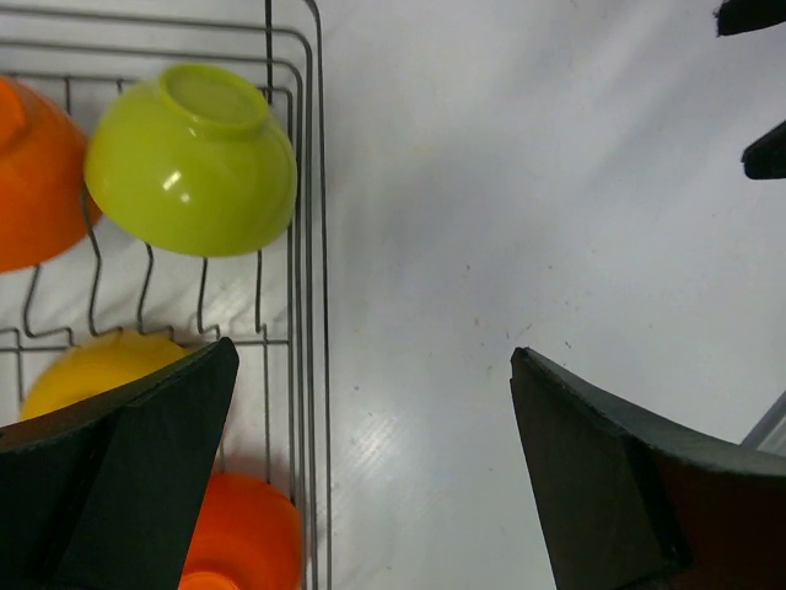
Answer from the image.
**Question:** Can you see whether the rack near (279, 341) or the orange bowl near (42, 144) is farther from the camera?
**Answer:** the rack

